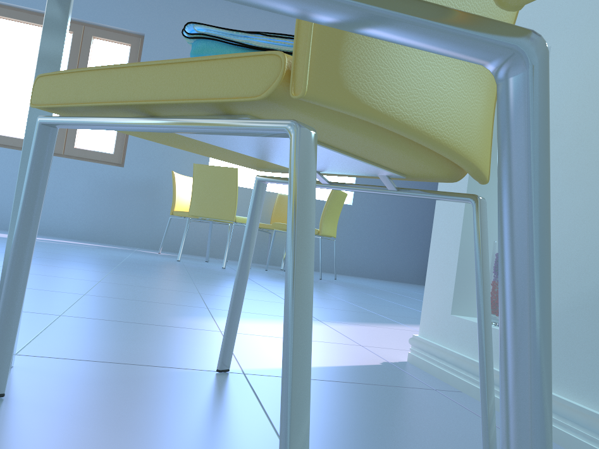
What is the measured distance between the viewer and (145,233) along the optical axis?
5.20m

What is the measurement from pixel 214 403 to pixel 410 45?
0.64 metres

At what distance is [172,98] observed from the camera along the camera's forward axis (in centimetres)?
50

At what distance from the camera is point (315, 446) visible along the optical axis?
643mm

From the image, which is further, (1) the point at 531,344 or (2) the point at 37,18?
(2) the point at 37,18

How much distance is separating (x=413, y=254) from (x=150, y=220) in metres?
2.66

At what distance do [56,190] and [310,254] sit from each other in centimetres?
512

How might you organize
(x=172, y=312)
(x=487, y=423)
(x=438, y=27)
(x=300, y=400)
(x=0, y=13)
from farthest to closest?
1. (x=0, y=13)
2. (x=172, y=312)
3. (x=487, y=423)
4. (x=300, y=400)
5. (x=438, y=27)

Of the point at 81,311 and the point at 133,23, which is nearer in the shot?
the point at 81,311

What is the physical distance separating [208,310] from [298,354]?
4.35ft

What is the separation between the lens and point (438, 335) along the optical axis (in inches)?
46.3

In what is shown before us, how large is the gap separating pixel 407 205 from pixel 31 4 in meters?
4.00

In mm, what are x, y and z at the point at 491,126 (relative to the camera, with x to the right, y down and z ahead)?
(228, -117, 664)

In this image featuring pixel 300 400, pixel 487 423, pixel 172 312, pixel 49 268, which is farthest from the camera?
pixel 49 268

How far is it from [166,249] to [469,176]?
174 inches

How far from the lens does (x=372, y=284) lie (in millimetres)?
4514

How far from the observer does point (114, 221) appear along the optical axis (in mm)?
5138

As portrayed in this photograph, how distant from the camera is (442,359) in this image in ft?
3.68

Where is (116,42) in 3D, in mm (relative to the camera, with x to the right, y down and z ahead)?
(-1703, -1695, 5211)

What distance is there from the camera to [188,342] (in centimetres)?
113

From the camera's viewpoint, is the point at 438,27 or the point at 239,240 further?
the point at 239,240

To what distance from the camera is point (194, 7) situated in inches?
209

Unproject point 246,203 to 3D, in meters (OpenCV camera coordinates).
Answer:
(-0.51, -0.20, 5.43)
